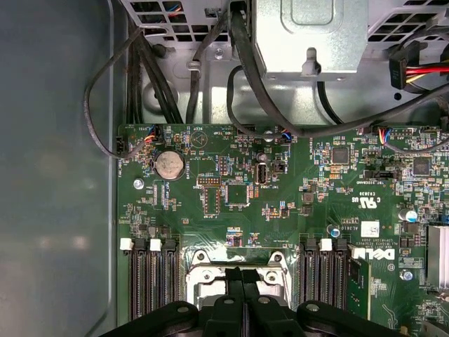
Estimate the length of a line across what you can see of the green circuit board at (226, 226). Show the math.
Physical size ≈ 22.5 cm
Endpoints: (118, 223), (426, 233)
Size in the image = √((426 - 118)² + (233 - 223)²) = 308 px
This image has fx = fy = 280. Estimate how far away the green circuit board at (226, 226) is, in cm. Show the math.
Distance from the camera = focal length × physical size / size in the image = 280 × 22.5 / 308 = 20.5 cm
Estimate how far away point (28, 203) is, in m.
0.12
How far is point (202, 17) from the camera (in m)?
0.17
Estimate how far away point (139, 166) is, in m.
0.20
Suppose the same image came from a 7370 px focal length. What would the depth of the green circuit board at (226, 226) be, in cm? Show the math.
Distance from the camera = focal length × physical size / size in the image = 7370 × 22.5 / 308 = 538.4 cm
